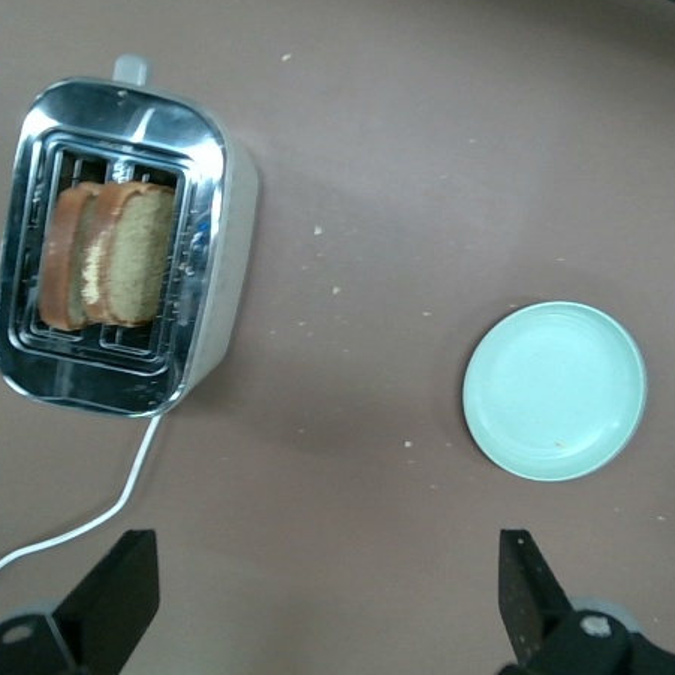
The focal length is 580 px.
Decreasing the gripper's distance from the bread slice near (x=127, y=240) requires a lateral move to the left.
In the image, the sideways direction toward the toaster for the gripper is left.
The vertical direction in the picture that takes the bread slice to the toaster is up.
